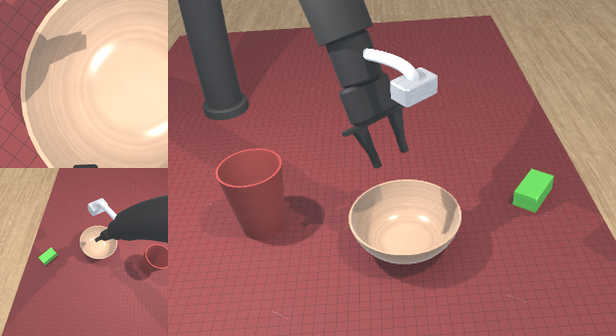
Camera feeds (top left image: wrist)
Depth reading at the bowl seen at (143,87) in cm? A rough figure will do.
23 centimeters.
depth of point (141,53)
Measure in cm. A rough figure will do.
22 centimeters.
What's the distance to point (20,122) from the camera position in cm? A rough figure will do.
24 centimeters.
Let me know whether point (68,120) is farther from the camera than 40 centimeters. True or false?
False.
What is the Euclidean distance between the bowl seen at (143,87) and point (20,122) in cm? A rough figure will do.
11 centimeters.
